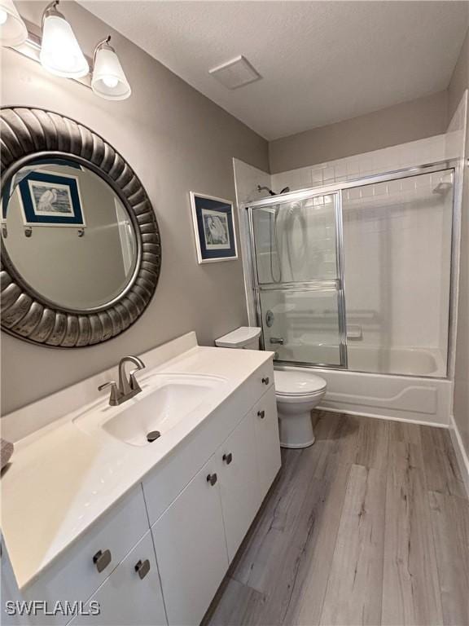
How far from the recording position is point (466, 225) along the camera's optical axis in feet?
5.80

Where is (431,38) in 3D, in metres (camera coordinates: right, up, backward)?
(1.10, 1.53, -1.68)

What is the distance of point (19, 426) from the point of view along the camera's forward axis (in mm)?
994

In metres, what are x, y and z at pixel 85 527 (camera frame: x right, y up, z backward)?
(-0.32, -0.45, -0.63)

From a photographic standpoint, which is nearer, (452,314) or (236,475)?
(236,475)

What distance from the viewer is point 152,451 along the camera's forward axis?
0.86 m

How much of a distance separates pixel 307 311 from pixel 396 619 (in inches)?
78.2

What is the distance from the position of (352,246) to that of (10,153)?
2.63 m

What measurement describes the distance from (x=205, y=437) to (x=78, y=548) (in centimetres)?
48

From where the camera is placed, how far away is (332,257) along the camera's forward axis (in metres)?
2.50

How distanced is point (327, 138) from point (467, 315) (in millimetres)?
1908

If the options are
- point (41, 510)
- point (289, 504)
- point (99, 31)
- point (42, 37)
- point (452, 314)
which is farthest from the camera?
point (452, 314)

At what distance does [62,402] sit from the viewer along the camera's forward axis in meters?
1.12

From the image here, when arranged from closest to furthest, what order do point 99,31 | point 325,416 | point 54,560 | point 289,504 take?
point 54,560 < point 99,31 < point 289,504 < point 325,416

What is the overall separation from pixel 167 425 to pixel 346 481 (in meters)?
1.14

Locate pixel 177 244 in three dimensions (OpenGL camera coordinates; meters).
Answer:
(-0.33, 0.40, -1.75)

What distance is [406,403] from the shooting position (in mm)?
2215

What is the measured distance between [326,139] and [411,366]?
2132mm

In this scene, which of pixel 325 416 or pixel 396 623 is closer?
pixel 396 623

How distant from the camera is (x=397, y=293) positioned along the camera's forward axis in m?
2.72

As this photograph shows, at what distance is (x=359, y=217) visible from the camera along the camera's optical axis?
9.09 feet

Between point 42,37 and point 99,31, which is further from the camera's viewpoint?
point 99,31

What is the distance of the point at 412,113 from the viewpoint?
2.38m
